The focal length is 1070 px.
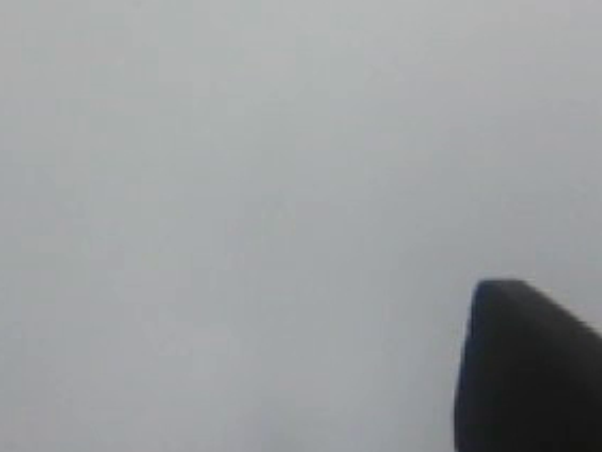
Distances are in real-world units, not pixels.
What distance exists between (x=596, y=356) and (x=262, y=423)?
0.261 meters

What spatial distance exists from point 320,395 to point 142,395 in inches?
2.28

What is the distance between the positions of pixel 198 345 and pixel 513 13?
7.46 inches

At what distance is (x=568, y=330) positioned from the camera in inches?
4.36

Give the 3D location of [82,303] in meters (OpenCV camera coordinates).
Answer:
(-0.074, 0.027, 0.367)

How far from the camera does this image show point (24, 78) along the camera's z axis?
0.402m

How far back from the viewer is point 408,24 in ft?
1.423

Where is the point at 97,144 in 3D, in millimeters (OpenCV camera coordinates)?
(-75, -30, 393)

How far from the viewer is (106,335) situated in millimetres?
364

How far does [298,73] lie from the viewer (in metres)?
0.418

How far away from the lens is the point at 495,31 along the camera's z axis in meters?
0.437

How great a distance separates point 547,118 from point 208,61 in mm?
130

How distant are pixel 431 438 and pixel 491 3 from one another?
180mm

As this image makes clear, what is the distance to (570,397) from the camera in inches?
3.97

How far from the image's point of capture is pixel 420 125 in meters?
0.414

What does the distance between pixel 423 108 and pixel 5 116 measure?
6.28 inches

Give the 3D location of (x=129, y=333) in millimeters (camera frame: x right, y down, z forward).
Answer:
(-58, 36, 365)

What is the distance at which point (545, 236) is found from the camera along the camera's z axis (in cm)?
40.1
